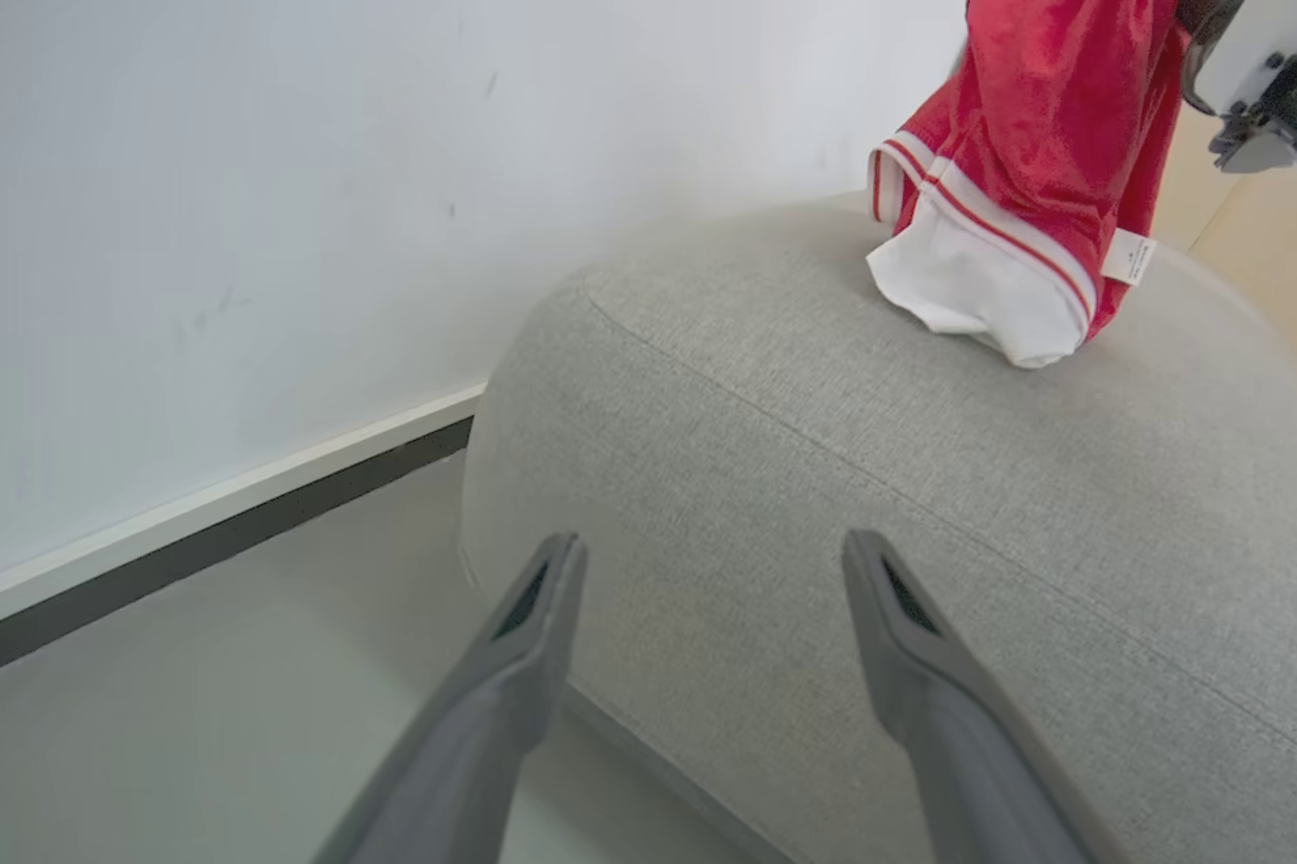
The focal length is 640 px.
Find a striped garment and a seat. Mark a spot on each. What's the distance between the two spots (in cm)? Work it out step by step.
Striped garment: pixel (1012, 157), depth ≈ 28.8 cm
Seat: pixel (907, 432), depth ≈ 29.0 cm
Difference in the image plane ≈ 13.6 cm
Depth difference = 29.0 - 28.8 = 0.2 cm
Straight-line distance = √(difference in the image plane² + depth difference²) = √(13.6² + 0.2²) = 13.6 cm
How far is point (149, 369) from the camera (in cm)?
39.5
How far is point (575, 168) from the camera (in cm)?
61.1
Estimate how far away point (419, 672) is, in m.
0.496
